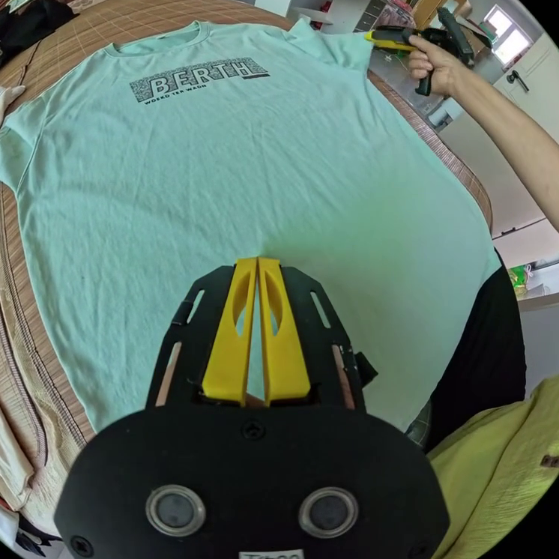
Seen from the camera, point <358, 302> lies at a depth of 21.6 cm.
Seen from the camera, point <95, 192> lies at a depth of 16.4 cm.
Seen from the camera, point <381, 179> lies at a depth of 26.9 cm.
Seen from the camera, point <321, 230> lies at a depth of 22.5 cm.
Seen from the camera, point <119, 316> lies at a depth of 15.7 cm.
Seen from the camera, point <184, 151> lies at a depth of 20.3 cm.
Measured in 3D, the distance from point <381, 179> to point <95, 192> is 37.1 cm.
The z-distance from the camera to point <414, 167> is 30.0 cm.
